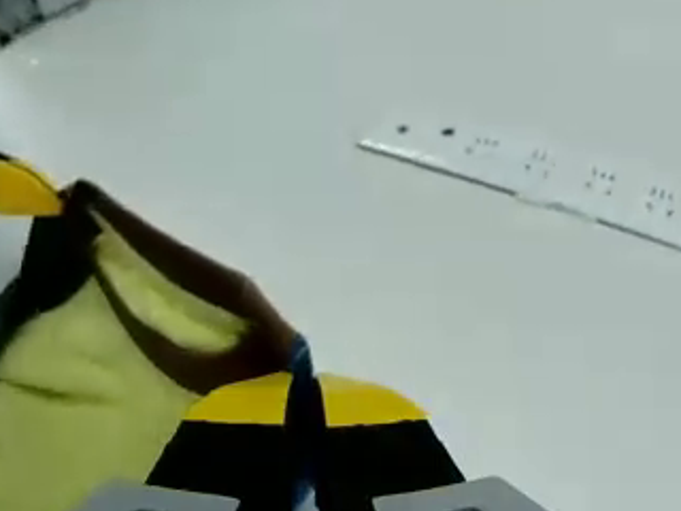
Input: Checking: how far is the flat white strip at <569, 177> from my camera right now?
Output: 25.3 cm
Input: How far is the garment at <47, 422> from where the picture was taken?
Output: 19.1 cm
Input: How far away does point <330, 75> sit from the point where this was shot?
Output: 40.7 cm
